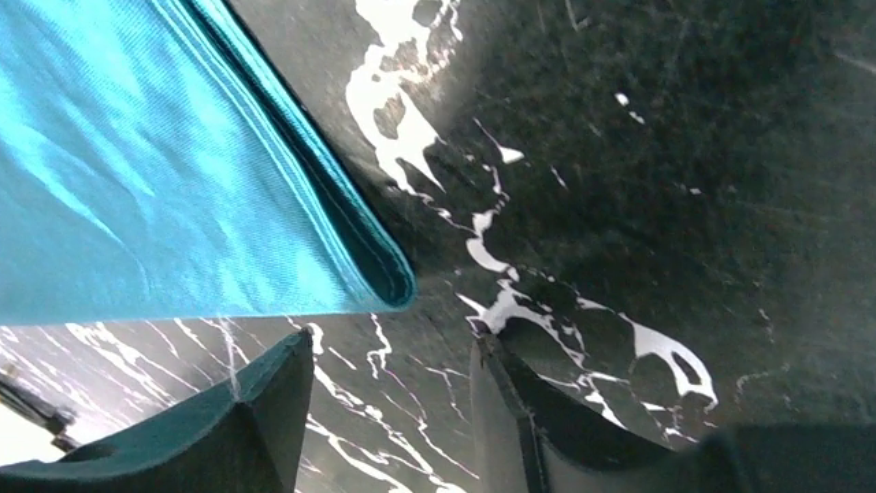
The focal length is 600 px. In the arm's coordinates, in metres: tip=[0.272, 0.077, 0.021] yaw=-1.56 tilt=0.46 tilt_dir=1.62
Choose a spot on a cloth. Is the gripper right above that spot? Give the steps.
Cloth: at (92, 178)
Where the gripper would land: (407, 311)
Error right in the image ≈ -0.103 m
Error up in the image ≈ 0.007 m
Image right, in the arm's axes = (cos(yaw), sin(yaw)) = (cos(-1.56), sin(-1.56)) = (0.011, -1.000)
Image up, in the arm's axes = (-sin(yaw), cos(yaw)) = (1.000, 0.011)
Move = error right × image right + error up × image up = -0.103 × (0.011, -1.000) + 0.007 × (1.000, 0.011) = (0.006, 0.103) m
Goal = tip + move = (0.272, 0.077) + (0.006, 0.103) = (0.278, 0.180) m
Distance to move = √(0.006² + 0.103²) = 0.103 m
Lined up (within 0.02 m)? 0.103 ≥ 0.02, so no
